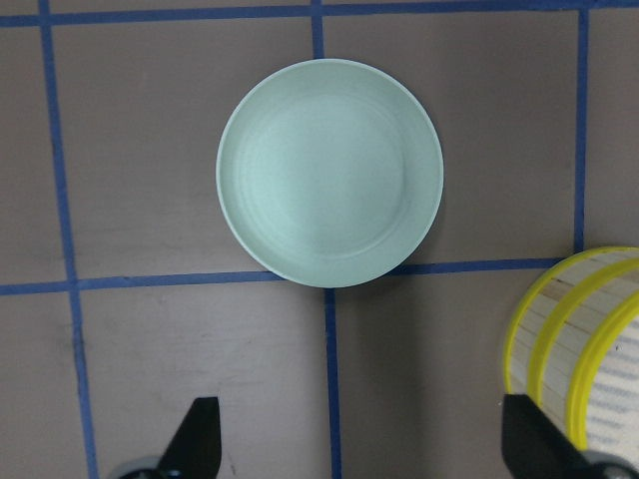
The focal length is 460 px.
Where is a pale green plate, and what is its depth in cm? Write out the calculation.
Location: (329, 172)
Edges: (329, 59), (329, 287)
Size in pixels = 287 − 59 = 228 px
Actual size ≈ 20.0 cm
Distance = focal length × actual size / size in pixels = 460 × 20.0 / 228 = 40.4 cm
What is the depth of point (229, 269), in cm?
43.9
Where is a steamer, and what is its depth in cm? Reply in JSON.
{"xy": [574, 349], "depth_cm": 35.0}
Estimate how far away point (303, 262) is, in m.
0.430
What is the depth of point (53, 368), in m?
0.444
